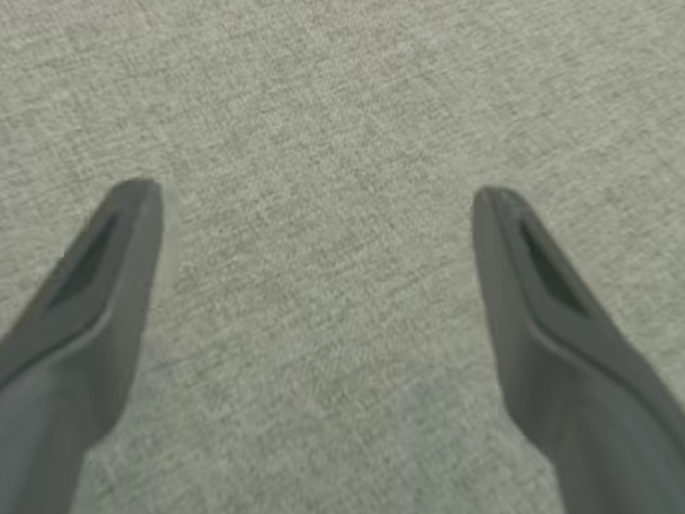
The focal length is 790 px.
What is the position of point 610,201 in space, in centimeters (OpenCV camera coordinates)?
(5.5, -1.2, 16.2)

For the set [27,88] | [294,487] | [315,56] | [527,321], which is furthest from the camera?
[315,56]

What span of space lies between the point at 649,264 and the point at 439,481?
0.210ft

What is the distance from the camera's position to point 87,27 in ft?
0.502

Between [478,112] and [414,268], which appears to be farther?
[478,112]

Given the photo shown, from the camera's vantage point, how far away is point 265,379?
0.412 ft

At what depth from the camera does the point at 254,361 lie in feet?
0.414

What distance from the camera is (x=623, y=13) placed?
0.196 metres

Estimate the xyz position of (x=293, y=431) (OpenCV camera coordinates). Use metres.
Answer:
(-0.008, 0.027, 0.123)

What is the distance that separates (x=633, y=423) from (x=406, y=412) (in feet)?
0.192

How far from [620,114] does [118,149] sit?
4.35 inches

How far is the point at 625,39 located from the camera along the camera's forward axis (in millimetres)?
191

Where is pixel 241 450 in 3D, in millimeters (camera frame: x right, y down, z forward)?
(-15, 29, 120)

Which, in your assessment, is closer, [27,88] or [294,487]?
[294,487]

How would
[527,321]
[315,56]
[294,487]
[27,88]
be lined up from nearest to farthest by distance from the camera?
[527,321], [294,487], [27,88], [315,56]

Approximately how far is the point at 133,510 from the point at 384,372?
4.4 centimetres

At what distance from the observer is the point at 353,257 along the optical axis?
14.0 cm

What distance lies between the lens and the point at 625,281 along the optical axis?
154mm

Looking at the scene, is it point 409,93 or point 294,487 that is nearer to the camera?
point 294,487

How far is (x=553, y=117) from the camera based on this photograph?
0.170 metres

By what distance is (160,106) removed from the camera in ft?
0.481

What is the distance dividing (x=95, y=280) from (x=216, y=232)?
5.2 cm
